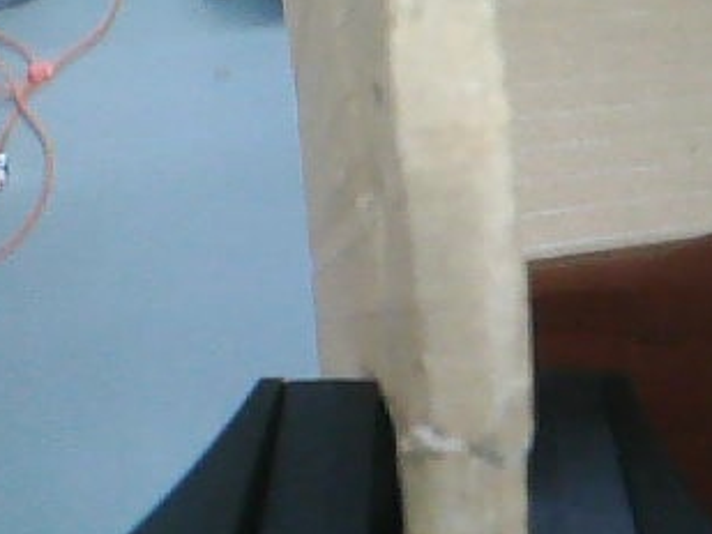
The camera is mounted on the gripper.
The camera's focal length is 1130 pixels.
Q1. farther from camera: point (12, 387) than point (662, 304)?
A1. Yes

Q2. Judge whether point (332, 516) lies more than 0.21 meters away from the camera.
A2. No

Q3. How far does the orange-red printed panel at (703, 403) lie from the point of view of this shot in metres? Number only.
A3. 0.175

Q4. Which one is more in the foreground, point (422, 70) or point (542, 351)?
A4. point (422, 70)

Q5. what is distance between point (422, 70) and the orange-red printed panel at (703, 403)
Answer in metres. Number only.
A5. 0.108

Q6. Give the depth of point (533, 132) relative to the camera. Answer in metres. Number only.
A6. 0.300

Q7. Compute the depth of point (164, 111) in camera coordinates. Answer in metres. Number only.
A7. 1.619

